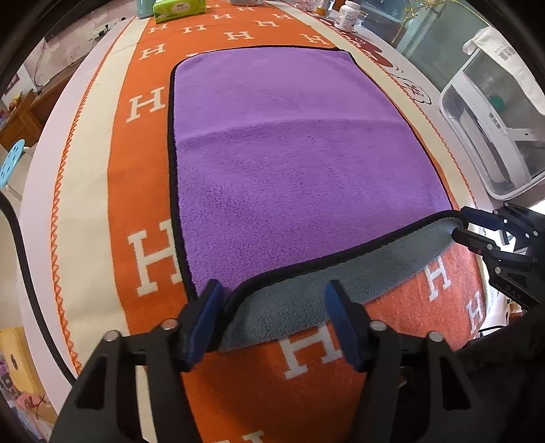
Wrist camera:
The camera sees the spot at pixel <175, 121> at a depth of 161 millimeters.
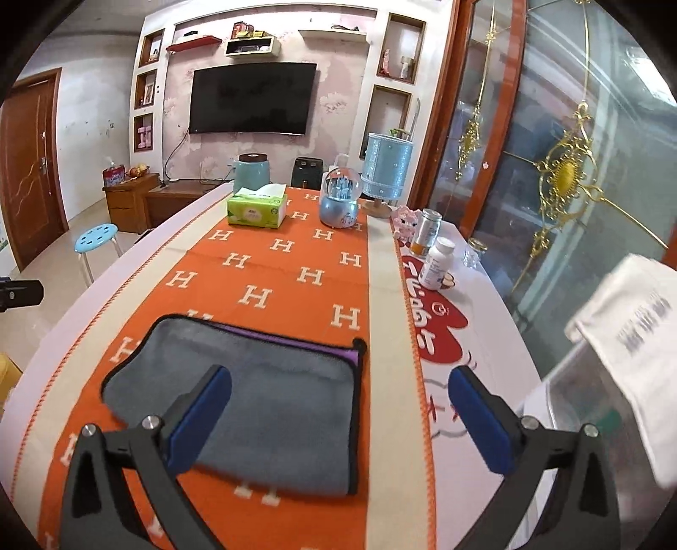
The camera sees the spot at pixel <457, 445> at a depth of 251 millimeters.
